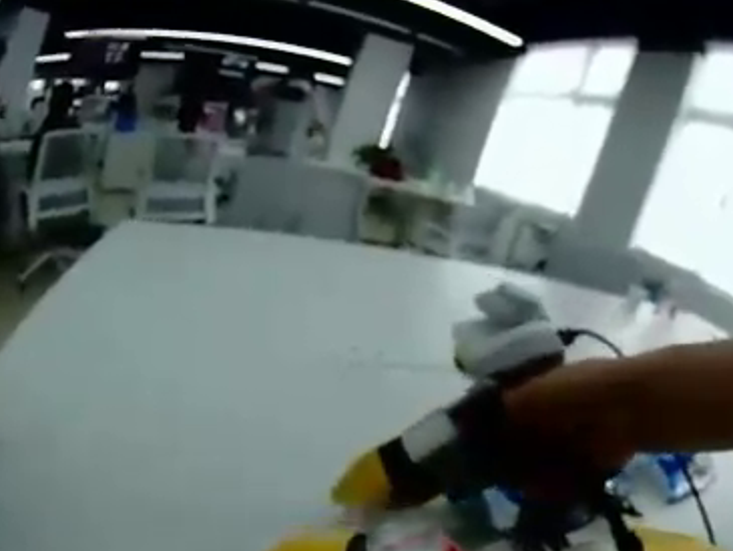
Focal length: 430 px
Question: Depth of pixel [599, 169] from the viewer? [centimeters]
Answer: about 296.8 centimeters

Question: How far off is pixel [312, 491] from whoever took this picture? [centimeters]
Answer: about 30.6 centimeters

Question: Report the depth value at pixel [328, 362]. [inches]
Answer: about 20.0 inches

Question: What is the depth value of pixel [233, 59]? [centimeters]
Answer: about 286.6 centimeters

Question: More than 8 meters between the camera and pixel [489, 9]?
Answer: no

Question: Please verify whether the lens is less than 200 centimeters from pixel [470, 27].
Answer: no

